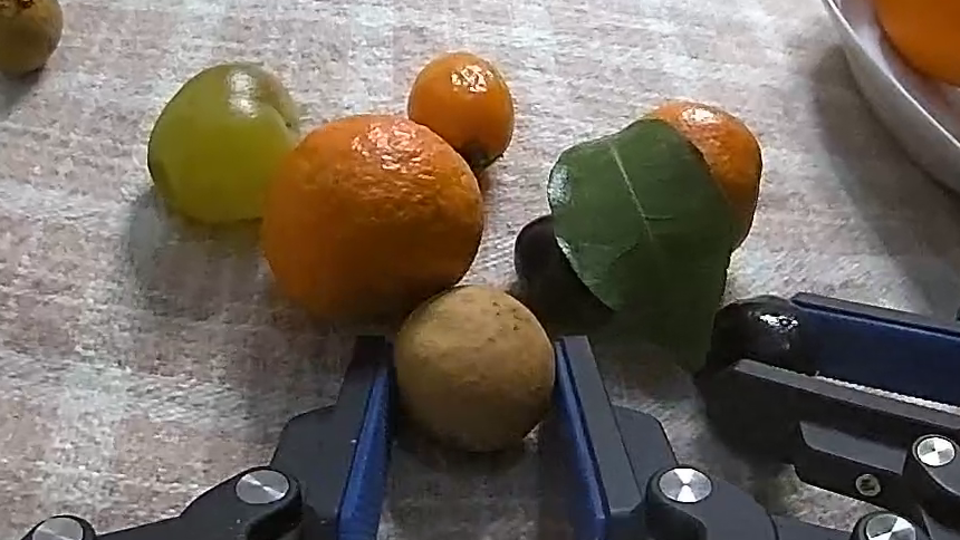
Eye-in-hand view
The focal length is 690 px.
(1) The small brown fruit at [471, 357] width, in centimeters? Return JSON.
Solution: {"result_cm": 3}
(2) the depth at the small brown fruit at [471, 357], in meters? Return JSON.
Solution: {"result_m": 0.11}
